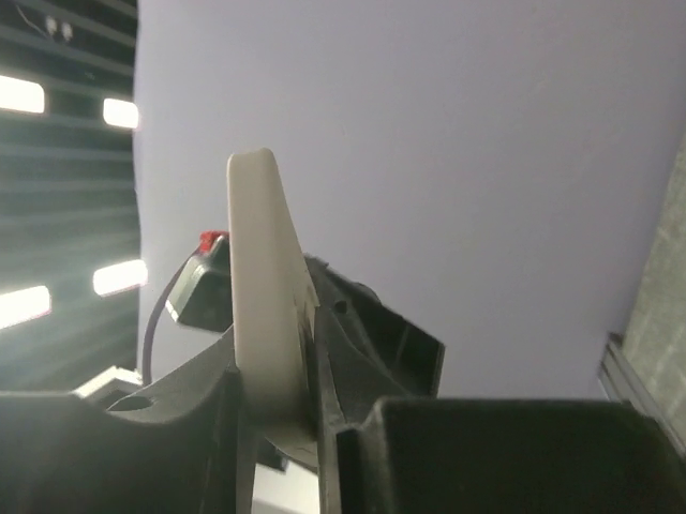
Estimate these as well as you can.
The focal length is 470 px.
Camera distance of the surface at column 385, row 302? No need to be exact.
Estimated at 81 centimetres.

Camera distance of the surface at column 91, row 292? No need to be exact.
Estimated at 244 centimetres.

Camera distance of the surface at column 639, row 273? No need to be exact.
Estimated at 70 centimetres.

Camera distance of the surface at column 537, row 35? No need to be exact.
Estimated at 66 centimetres.

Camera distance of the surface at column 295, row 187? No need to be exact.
Estimated at 81 centimetres.

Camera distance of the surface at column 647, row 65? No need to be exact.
Estimated at 63 centimetres.

